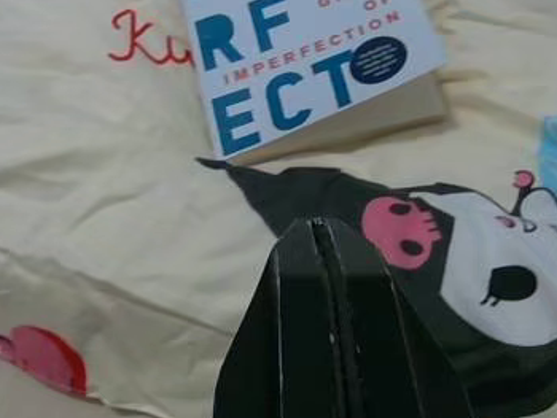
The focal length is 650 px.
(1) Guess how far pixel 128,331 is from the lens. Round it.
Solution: 33 centimetres
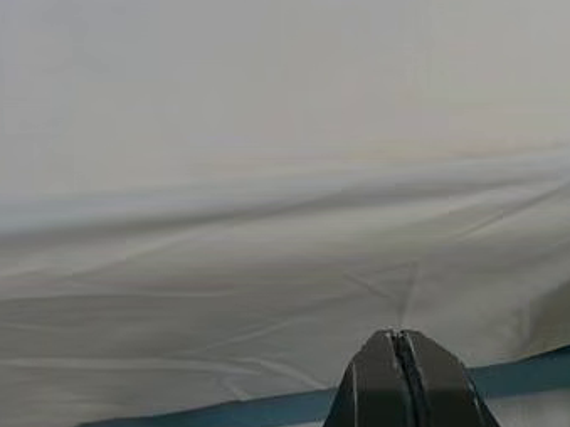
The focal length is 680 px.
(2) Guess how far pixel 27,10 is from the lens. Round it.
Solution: 40 centimetres
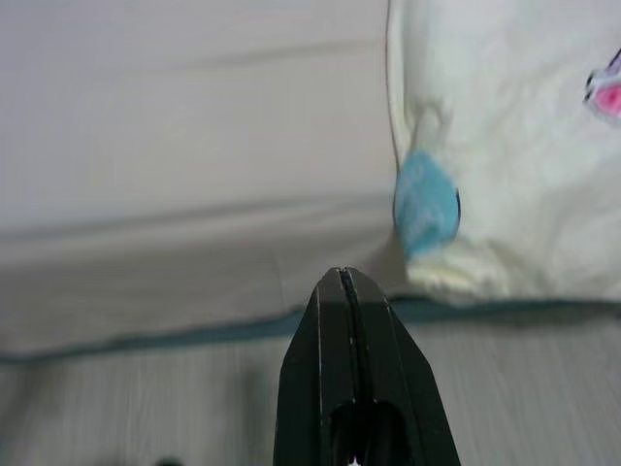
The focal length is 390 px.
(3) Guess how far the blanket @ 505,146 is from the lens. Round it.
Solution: 37 centimetres
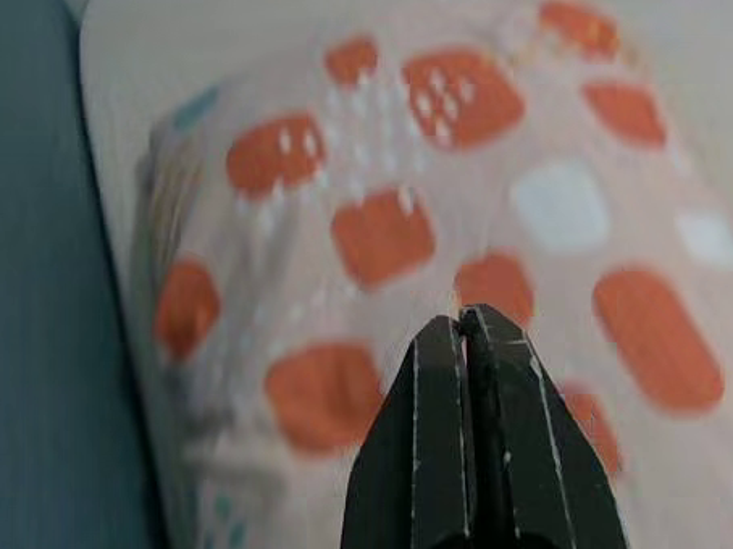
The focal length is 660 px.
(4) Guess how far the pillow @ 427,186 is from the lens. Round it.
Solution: 37 centimetres
